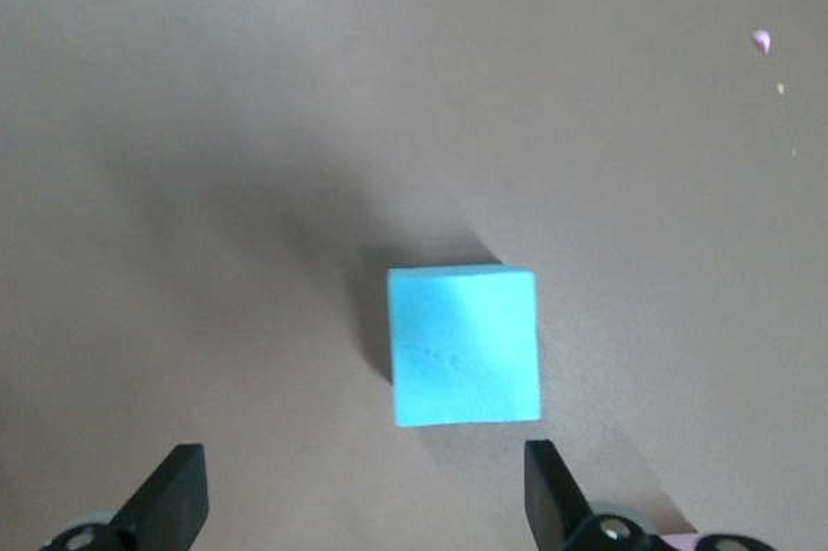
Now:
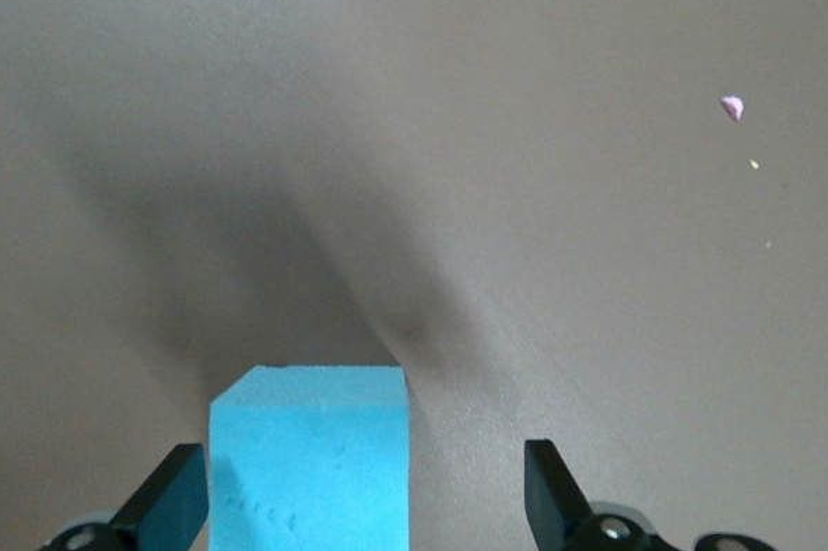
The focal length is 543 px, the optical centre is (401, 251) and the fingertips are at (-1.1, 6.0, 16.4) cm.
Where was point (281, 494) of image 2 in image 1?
[445, 341]
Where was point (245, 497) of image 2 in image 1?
[419, 344]
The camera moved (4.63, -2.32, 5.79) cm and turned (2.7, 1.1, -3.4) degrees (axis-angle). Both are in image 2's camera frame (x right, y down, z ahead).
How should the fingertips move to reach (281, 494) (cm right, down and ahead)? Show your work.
Same point in image 1: (445, 341)
Lens distortion: small
Corrected for the turn = (445, 341) rotated by (-2.7, -1.1, 3.4) degrees = (429, 370)
Disparity in x = 429 - 281 = 148 px
Pixels from centre = 429 - 401 = 28 px
Depth = (focal length * move right - pixels from centre * move ahead) / disparity = (543 * 4.63 - 28 * 5.79) / 148 = (2514.09 - 162.12) / 148 = 2351.97 / 148 = 15.9 cm
Right of the camera = (x - centre x) * depth / focal length = (281 - 401) * 15.9 / 543 = -3.5 cm
Down from the camera = (y - centre y) * depth / focal length = (494 - 251) * 15.9 / 543 = 7.1 cm
From the fingertips = (right, down, depth) - fingertips = (-3.5, 7.1, 15.9) - (-1.1, 6.0, 16.4) = (-2.4, 1.1, -0.5) cm
Between the fingers? maybe
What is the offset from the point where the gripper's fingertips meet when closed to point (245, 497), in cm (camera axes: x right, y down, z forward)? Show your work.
Same point in image 1: (419, 344)
Lens distortion: small
Corrected for the turn = (419, 344) rotated by (-2.7, -1.1, 3.4) degrees = (402, 371)
Disparity in x = 402 - 245 = 157 px
Pixels from centre = 402 - 401 = 1 px
Depth = (focal length * move right - pixels from centre * move ahead) / disparity = (543 * 4.63 - 1 * 5.79) / 157 = (2514.09 - 5.79) / 157 = 2508.3 / 157 = 16.0 cm
Right of the camera = (x - centre x) * depth / focal length = (245 - 401) * 16.0 / 543 = -4.6 cm
Down from the camera = (y - centre y) * depth / focal length = (497 - 251) * 16.0 / 543 = 7.2 cm
From the fingertips = (right, down, depth) - fingertips = (-4.6, 7.2, 16.0) - (-1.1, 6.0, 16.4) = (-3.5, 1.2, -0.4) cm
Between the fingers? maybe
